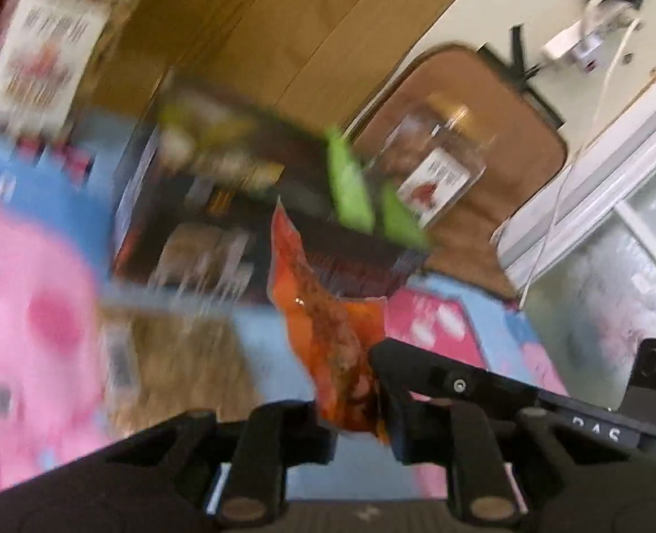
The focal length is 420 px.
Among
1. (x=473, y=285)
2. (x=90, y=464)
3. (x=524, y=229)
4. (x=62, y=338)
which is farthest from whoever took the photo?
(x=524, y=229)

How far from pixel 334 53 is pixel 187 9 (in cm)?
16.1

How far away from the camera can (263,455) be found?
0.075 meters

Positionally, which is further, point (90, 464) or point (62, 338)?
point (62, 338)

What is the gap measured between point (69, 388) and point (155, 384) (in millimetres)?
41

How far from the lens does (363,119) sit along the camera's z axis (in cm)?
47.1

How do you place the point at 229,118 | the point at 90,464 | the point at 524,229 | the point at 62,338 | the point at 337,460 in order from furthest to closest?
the point at 524,229, the point at 229,118, the point at 337,460, the point at 62,338, the point at 90,464

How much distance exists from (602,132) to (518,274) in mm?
304

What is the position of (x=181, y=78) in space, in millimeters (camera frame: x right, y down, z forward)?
(-100, -126, 250)

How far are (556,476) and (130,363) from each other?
17.2 cm

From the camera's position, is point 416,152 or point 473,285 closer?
point 416,152

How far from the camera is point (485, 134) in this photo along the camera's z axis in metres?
0.407

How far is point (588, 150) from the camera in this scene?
612mm

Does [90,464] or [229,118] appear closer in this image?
[90,464]

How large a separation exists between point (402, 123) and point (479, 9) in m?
0.168

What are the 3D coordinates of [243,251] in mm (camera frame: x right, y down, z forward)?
(-46, -8, 224)

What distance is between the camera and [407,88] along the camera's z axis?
443 millimetres

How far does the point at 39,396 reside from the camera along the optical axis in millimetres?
141

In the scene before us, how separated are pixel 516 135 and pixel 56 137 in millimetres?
551

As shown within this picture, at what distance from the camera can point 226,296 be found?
24.4 centimetres

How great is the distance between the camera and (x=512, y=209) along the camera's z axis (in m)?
0.670

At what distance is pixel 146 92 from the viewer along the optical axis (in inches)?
13.78

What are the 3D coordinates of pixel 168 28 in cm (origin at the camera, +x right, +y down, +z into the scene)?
(-15.4, -22.3, 32.9)
